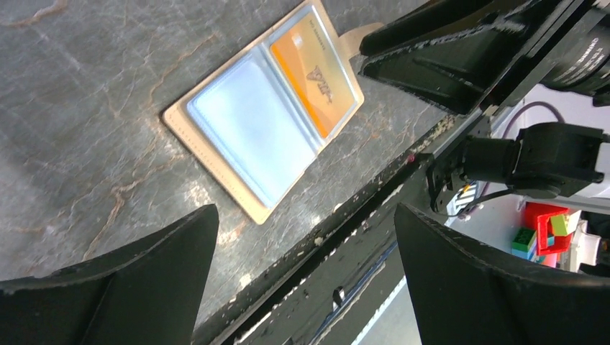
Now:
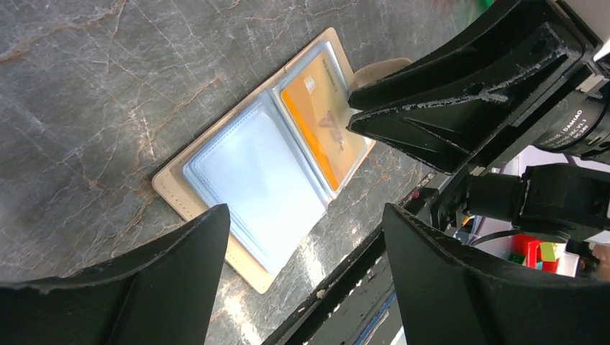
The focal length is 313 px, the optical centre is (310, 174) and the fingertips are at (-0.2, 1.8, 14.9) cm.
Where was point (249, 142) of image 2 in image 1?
[242, 89]
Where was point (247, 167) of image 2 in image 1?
[242, 110]
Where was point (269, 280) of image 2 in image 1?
[266, 213]
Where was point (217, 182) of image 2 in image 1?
[216, 119]
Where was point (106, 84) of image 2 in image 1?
[124, 34]
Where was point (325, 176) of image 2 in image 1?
[315, 124]
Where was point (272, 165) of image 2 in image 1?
[264, 110]
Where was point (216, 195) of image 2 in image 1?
[215, 130]
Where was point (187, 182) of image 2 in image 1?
[190, 117]
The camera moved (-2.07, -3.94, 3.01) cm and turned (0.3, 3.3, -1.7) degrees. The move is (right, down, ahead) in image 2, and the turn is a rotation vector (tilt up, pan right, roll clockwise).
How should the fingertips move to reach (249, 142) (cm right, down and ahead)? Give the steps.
Same point in image 1: (242, 89)
Lens distortion: small
Without the rotation = (242, 89) rotated by (-0.3, -3.3, 1.7) degrees = (226, 87)
Shift in y = 87 - 142 = -55 px
Pixels from centre = 87 - 174 = -87 px
Depth = (focal length * move down - pixels from centre * move ahead) / shift = (313 * (-3.94) - (-87) * 3.01) / (-55) = (-1233.22 - (-261.87)) / (-55) = -971.35 / (-55) = 17.7 cm
Right of the camera = (x - centre x) * depth / focal length = (249 - 310) * 17.7 / 313 = -3.4 cm
Down from the camera = (y - centre y) * depth / focal length = (142 - 174) * 17.7 / 313 = -1.8 cm
Offset = (right, down, depth) - fingertips = (-3.4, -1.8, 17.7) - (-0.2, 1.8, 14.9) = (-3.2, -3.6, 2.8) cm
Would closing now pinch that exact spot? no
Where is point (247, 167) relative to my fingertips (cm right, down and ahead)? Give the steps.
Same point in image 1: (242, 110)
Lens distortion: small
Without the rotation = (242, 110) rotated by (-0.3, -3.3, 1.7) degrees = (225, 109)
Shift in y = 109 - 167 = -58 px
Pixels from centre = 109 - 174 = -65 px
Depth = (focal length * move down - pixels from centre * move ahead) / shift = (313 * (-3.94) - (-65) * 3.01) / (-58) = (-1233.22 - (-195.65)) / (-58) = -1037.57 / (-58) = 17.9 cm
Right of the camera = (x - centre x) * depth / focal length = (247 - 310) * 17.9 / 313 = -3.6 cm
Down from the camera = (y - centre y) * depth / focal length = (167 - 174) * 17.9 / 313 = -0.4 cm
Offset = (right, down, depth) - fingertips = (-3.6, -0.4, 17.9) - (-0.2, 1.8, 14.9) = (-3.4, -2.2, 3.0) cm
Would closing now pinch that exact spot? no
